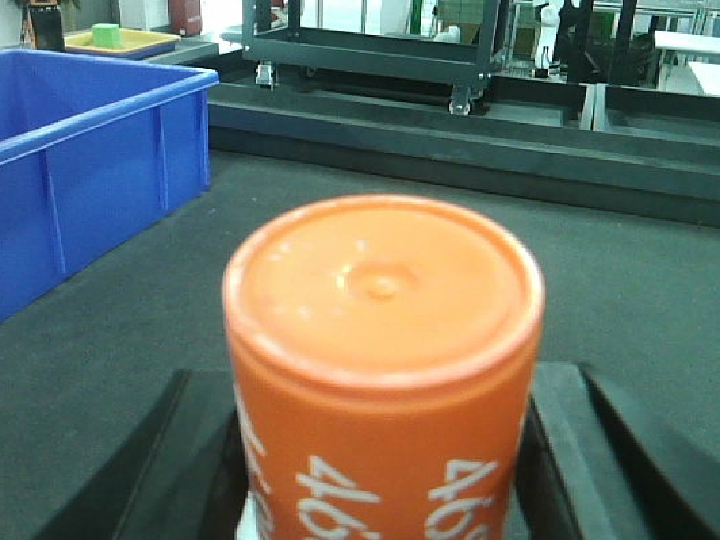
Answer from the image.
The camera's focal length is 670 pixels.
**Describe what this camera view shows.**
An orange cylindrical object with pale markings is held up close to the camera, above a dark, flat surface. A blue bin stands on the left. Behind them are dark metal frames, a rack on caster wheels and a yellow tray with a green block on it.

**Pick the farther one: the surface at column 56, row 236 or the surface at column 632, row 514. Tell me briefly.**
The surface at column 56, row 236, by depth.

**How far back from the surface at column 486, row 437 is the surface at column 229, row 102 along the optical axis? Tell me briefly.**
It's 1104 millimeters deeper.

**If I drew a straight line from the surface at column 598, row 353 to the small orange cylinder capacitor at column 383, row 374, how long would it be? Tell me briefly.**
That's roughly 624 millimeters.

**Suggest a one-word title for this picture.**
Workshop

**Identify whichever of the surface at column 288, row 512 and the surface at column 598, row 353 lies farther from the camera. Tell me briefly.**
The surface at column 598, row 353, by depth.

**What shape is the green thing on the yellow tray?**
It is shaped like a block.

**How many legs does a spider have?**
Eight legs

